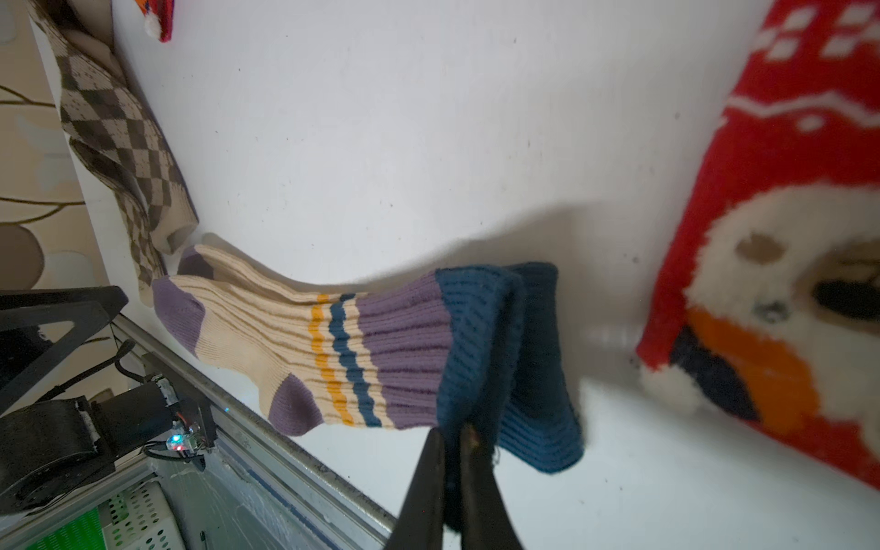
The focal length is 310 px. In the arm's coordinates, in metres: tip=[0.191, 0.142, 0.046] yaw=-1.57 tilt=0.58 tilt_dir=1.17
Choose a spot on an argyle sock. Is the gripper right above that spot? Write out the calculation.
Argyle sock: pixel (414, 356)
Spot straight below the gripper: (494, 377)
Offset right in the image ≈ -0.035 m
Offset up in the image ≈ 0.003 m
Image right, in the arm's axes = (cos(yaw), sin(yaw)) = (cos(-1.57), sin(-1.57)) = (0.001, -1.000)
Image up, in the arm's axes = (-sin(yaw), cos(yaw)) = (1.000, 0.001)
Move = offset right × image right + offset up × image up = -0.035 × (0.001, -1.000) + 0.003 × (1.000, 0.001) = (0.003, 0.035) m
New position = tip + move = (0.191, 0.142) + (0.003, 0.035) = (0.194, 0.177) m
Length of the move = √(0.003² + 0.035²) = 0.035 m
Lined up (within 0.02 m)? 0.035 ≥ 0.02, so no
